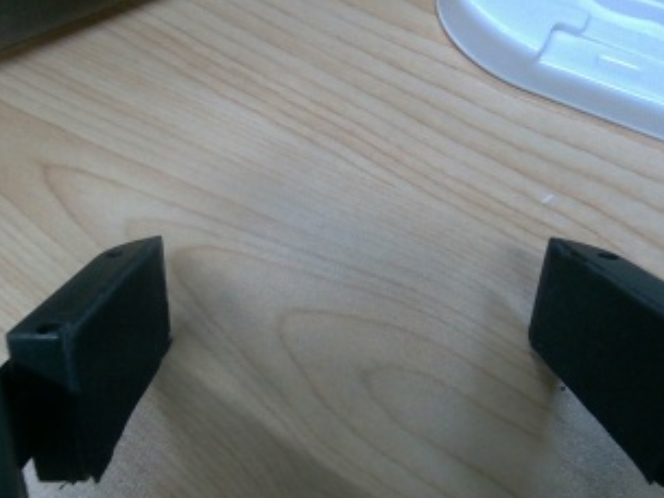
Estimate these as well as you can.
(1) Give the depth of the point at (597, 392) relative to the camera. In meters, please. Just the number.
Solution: 0.077
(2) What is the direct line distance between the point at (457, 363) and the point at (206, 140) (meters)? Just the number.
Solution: 0.084
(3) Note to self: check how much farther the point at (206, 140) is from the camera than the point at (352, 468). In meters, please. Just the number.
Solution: 0.036
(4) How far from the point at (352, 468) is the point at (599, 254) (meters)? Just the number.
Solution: 0.058
